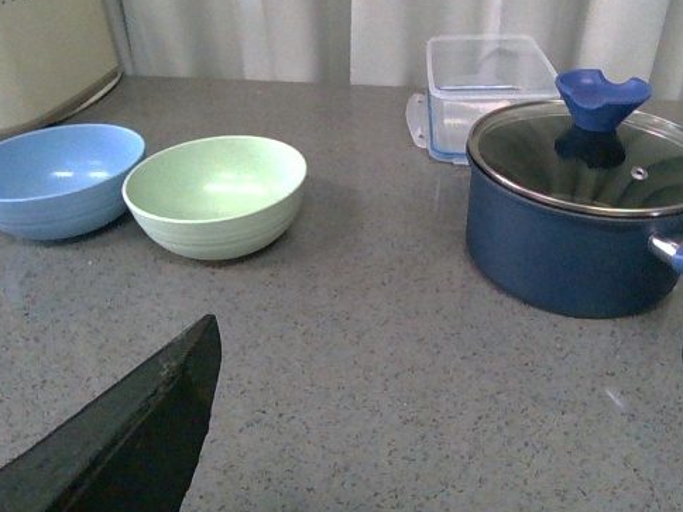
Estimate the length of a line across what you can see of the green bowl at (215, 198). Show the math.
True size ≈ 12.7 cm
Opposite edges: (124, 197), (301, 197)
Apparent size = 301 - 124 = 177 px
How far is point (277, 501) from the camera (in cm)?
26.7
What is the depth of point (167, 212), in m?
0.45
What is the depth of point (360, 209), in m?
0.49
